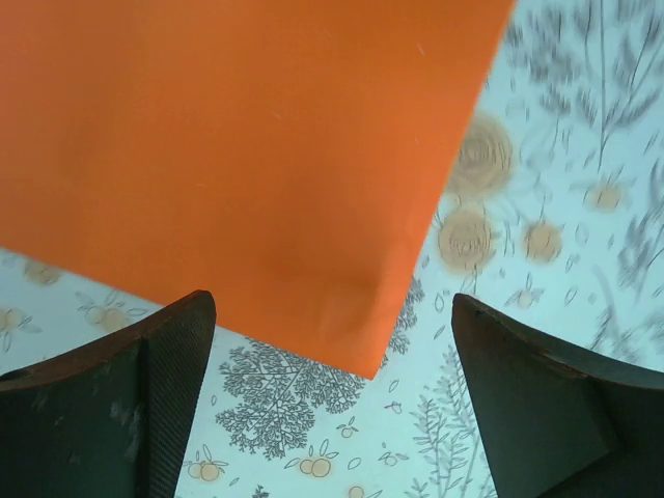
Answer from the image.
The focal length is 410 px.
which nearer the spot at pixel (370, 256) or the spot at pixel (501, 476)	The spot at pixel (501, 476)
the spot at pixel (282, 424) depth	21.3 centimeters
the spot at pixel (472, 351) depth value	12.5 centimeters
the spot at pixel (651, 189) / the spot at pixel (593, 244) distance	3.8 centimeters
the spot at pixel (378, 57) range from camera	19.1 centimeters
